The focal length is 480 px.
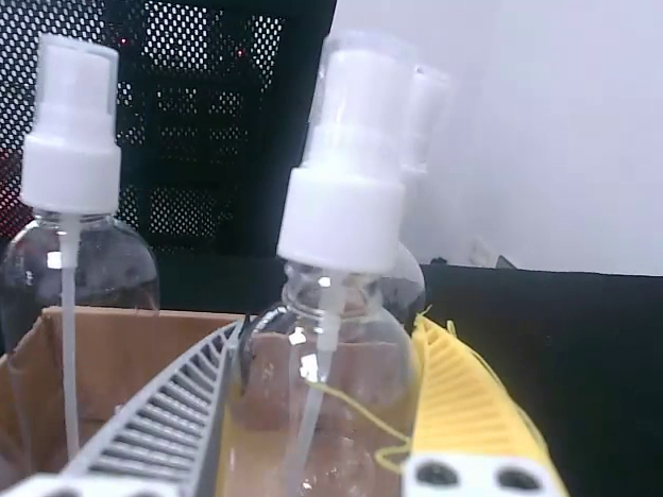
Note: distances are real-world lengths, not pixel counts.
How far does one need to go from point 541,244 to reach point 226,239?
3.387 ft

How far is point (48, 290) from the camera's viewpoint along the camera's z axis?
12.1 centimetres

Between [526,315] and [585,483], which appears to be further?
[526,315]

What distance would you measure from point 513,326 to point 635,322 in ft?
0.349

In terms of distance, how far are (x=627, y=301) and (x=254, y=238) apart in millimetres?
306

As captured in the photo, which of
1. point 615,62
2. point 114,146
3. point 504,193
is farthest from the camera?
point 504,193

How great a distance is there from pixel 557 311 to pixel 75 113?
35.1 cm

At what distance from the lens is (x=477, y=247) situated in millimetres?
1528

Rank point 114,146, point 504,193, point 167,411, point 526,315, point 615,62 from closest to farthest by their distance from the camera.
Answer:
point 167,411 < point 114,146 < point 526,315 < point 615,62 < point 504,193

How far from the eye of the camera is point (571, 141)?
3.693 feet

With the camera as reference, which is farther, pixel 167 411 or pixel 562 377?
pixel 562 377

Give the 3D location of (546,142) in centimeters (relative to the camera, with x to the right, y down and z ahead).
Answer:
(53.3, -26.2, 121.6)

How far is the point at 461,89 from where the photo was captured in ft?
4.950

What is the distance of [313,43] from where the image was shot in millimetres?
292

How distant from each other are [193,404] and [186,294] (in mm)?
228

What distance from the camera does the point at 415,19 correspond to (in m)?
1.451

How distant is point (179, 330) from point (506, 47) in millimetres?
1482

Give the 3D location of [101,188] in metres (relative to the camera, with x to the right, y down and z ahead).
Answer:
(-0.058, -0.015, 0.120)

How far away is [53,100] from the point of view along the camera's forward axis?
112 millimetres

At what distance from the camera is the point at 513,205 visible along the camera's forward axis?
134.4cm

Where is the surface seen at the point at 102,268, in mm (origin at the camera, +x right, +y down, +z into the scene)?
(-60, 5, 126)

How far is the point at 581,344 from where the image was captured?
328 mm

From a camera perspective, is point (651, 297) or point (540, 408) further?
point (651, 297)
